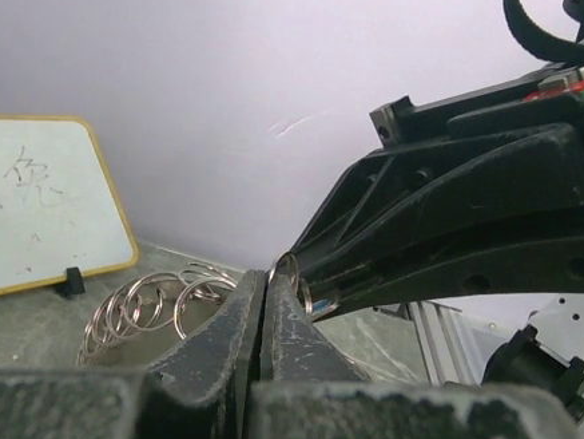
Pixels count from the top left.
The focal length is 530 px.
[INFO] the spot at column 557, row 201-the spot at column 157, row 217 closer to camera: the spot at column 557, row 201
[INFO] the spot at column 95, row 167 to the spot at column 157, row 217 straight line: 14.2 cm
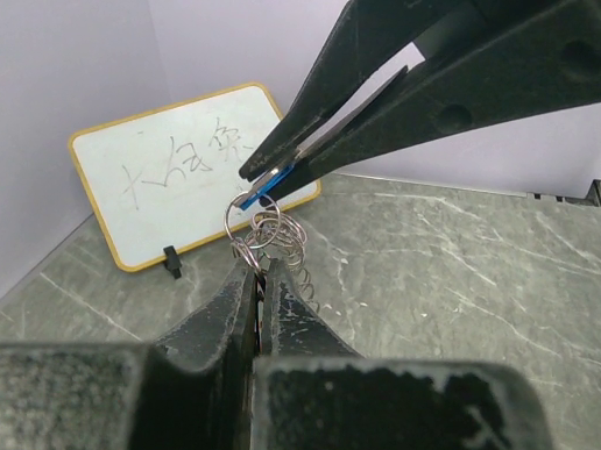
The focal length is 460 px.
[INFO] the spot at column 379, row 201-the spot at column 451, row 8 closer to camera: the spot at column 451, row 8
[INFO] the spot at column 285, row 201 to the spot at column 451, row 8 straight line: 55.1 cm
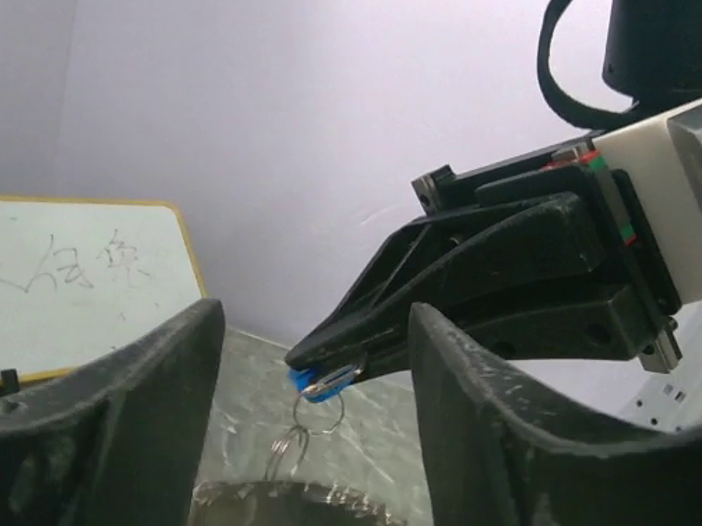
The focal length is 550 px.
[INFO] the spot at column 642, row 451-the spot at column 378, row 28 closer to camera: the spot at column 642, row 451
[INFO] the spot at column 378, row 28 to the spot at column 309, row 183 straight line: 21.8 cm
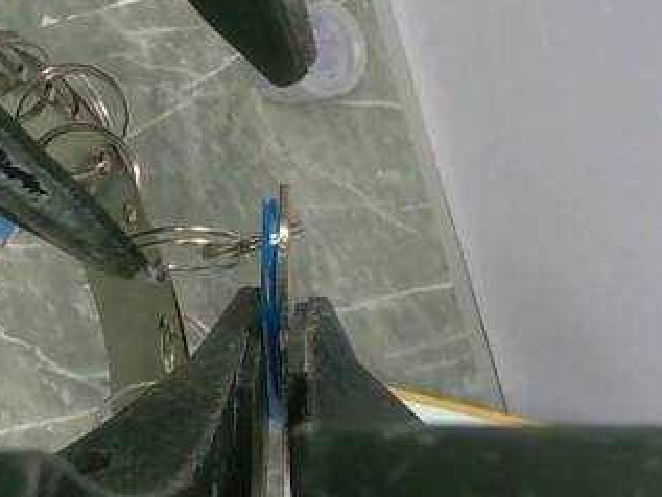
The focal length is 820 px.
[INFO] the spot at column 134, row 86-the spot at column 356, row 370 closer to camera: the spot at column 356, row 370
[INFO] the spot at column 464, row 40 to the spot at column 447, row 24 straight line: 1.9 cm
